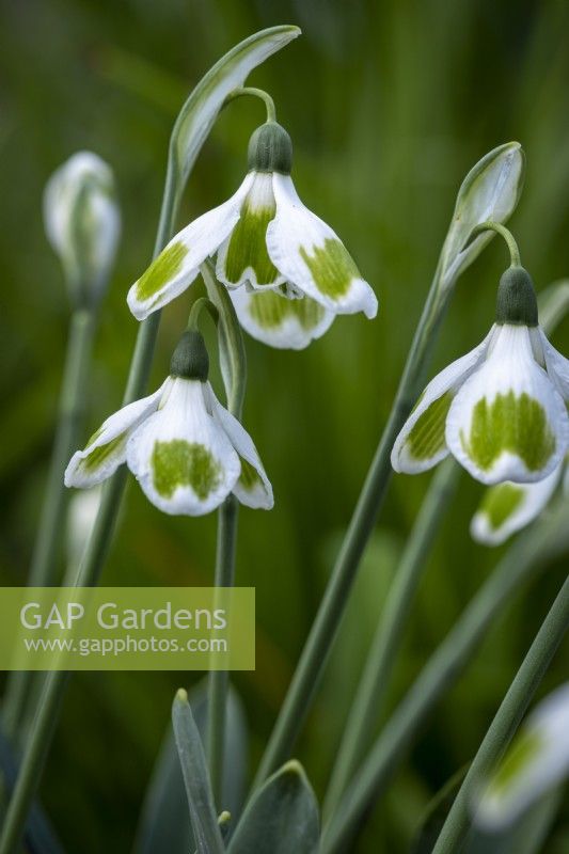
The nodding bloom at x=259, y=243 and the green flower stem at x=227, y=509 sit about 3.9 cm from each other.
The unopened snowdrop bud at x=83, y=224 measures 1.3 cm across.
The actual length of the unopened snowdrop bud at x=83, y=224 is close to 2.8 cm.
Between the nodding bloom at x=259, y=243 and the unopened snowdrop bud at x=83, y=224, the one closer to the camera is the nodding bloom.
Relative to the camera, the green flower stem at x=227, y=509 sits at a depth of 23.2 cm.
